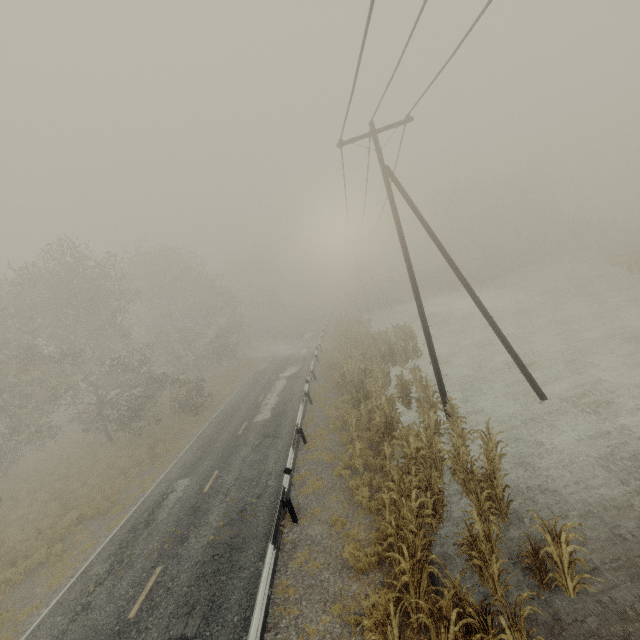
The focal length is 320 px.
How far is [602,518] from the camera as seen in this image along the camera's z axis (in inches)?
300

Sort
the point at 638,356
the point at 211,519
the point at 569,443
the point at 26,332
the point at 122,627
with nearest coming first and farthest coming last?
the point at 122,627, the point at 569,443, the point at 211,519, the point at 638,356, the point at 26,332

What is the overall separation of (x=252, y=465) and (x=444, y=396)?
8.96 meters

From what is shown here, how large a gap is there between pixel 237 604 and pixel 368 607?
3483 mm

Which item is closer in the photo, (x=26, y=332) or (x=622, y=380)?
(x=622, y=380)

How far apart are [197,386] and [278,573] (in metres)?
20.8

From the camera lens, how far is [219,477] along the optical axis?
1423 cm

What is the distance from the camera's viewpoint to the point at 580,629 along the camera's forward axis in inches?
227

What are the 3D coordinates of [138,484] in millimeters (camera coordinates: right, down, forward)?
(-9562, 8667, 16859)

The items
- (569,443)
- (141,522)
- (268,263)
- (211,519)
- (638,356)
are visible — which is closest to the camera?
(569,443)

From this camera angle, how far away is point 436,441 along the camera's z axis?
393 inches

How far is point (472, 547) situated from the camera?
686cm

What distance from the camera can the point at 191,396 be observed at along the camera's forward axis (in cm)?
2544

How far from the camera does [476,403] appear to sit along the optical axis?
14.8 metres

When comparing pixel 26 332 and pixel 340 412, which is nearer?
pixel 340 412

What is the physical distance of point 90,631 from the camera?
8.39 meters

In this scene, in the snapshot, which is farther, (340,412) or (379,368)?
(379,368)

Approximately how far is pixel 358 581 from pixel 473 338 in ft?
67.7

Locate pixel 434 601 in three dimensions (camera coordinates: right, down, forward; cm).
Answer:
(247, 608, 691)

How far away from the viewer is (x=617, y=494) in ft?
26.6
